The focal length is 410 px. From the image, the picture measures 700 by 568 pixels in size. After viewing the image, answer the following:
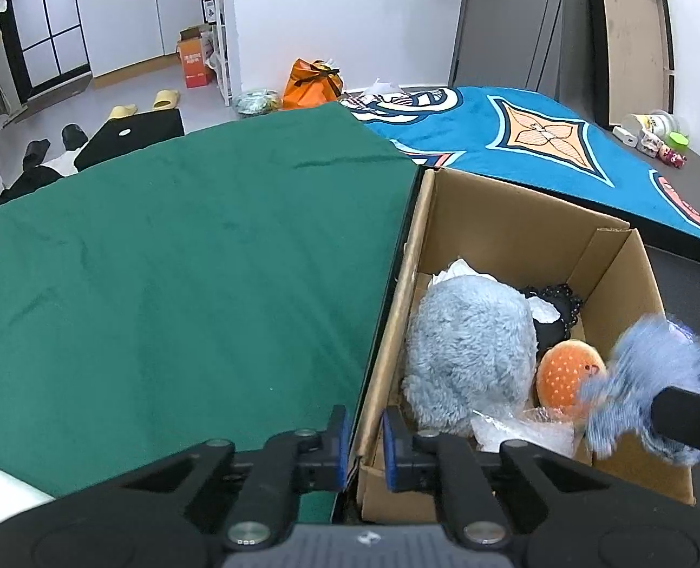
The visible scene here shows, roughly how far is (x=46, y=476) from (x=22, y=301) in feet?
0.663

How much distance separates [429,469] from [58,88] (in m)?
3.290

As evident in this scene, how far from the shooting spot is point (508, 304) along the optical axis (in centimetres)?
19.5

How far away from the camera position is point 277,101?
51.06 inches

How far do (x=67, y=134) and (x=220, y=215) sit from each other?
5.361ft

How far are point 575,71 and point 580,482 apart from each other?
2.821 feet

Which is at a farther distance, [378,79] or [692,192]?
[378,79]

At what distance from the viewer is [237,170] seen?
44.0 centimetres

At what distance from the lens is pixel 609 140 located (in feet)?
1.758

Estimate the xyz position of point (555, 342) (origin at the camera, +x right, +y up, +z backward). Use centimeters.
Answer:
(14.3, -3.9, -25.4)

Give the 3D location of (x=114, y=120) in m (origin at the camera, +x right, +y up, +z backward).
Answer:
(-0.775, 0.554, -1.084)

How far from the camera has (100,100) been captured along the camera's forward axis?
5.953ft

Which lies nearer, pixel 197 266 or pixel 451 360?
pixel 451 360

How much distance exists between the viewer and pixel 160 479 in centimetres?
7.5

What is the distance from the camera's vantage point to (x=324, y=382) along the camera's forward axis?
10.53 inches

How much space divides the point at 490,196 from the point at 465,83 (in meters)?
1.601

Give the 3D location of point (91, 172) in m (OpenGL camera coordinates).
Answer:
(-0.352, 0.160, -0.454)

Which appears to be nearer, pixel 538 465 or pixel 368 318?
pixel 538 465

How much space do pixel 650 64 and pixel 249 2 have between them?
4.012 ft

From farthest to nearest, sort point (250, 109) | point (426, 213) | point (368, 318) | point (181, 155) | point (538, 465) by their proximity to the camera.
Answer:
point (250, 109) > point (181, 155) > point (368, 318) > point (426, 213) > point (538, 465)

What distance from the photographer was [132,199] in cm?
41.0

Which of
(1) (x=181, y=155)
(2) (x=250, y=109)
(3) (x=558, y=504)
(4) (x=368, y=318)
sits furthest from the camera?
(2) (x=250, y=109)

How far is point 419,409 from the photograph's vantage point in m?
0.190
